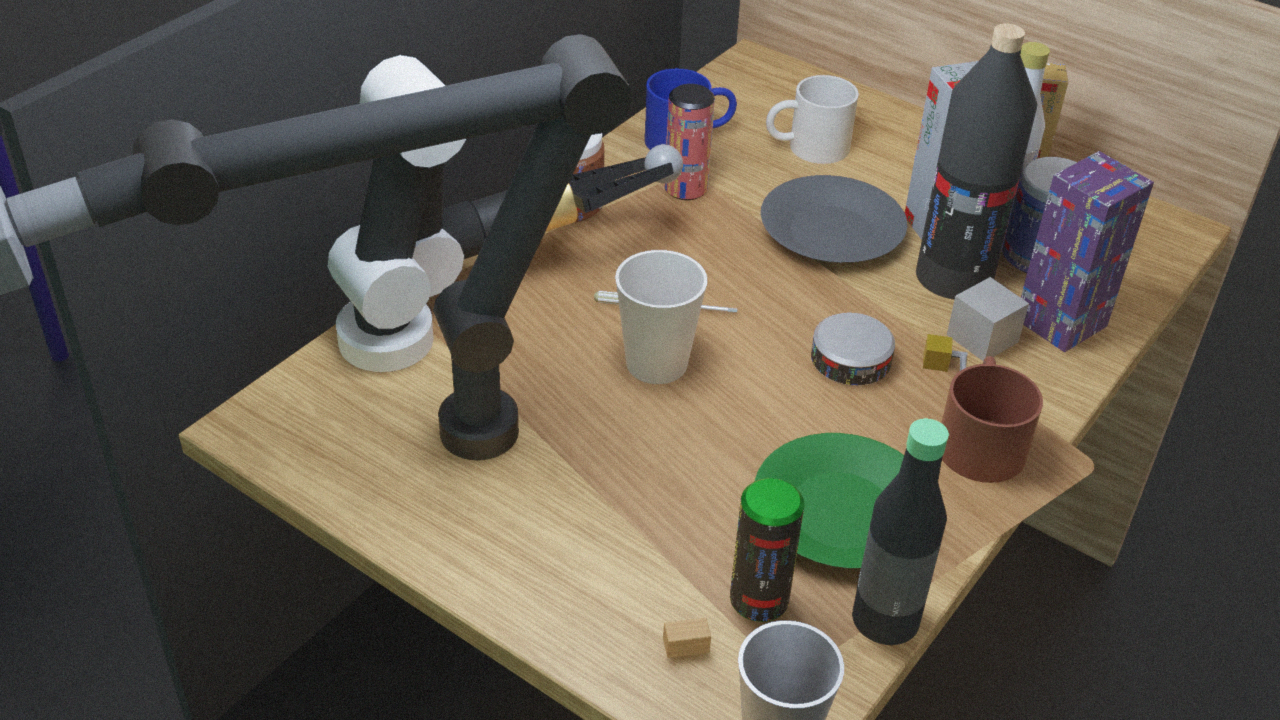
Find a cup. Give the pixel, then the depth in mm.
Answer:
[655,326], 1437 mm

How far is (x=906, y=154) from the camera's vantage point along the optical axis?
6.023ft

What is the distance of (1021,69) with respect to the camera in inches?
57.54

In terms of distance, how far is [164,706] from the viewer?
191.8 centimetres

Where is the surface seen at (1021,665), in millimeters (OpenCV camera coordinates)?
(528, 423, 2012)

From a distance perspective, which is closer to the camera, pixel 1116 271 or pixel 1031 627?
pixel 1116 271

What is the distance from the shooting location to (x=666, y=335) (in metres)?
1.447

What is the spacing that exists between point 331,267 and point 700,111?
465mm

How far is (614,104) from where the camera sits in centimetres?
120.1

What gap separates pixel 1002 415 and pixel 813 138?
0.491m

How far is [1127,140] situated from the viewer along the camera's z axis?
69.44 inches

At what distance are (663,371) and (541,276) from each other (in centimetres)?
22.1

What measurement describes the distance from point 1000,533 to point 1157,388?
67.6 centimetres

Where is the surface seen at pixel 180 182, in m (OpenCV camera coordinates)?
(-0.361, -0.139, 1.143)

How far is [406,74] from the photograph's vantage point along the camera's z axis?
53.55 inches

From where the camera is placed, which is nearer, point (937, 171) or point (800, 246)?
point (937, 171)

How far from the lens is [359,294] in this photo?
1.434 m

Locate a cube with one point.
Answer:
[937, 352]

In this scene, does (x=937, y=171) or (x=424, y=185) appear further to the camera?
(x=937, y=171)
